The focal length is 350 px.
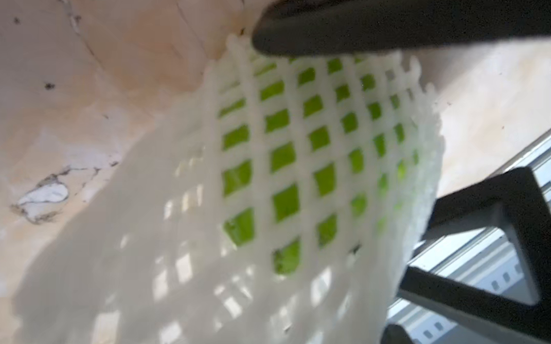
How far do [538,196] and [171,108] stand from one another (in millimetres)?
141

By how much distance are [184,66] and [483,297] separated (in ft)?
0.41

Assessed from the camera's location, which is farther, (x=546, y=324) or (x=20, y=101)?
(x=20, y=101)

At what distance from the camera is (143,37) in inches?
4.60

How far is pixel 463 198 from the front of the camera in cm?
13.2

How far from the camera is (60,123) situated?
0.13 metres

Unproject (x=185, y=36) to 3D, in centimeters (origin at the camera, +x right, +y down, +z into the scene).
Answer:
(-3.0, -4.4, 11.9)

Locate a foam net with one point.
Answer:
(183,272)

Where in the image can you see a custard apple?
[285, 157]

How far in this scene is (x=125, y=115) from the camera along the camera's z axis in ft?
0.43

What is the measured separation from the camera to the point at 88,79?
120 mm

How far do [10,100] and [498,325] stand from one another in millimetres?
167

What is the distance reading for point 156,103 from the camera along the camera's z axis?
0.426 feet

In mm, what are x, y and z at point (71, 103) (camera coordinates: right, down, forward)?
(-68, -22, 124)

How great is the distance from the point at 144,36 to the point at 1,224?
8.9 cm

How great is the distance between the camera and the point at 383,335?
0.302 ft

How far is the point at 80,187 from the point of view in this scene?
14.2cm
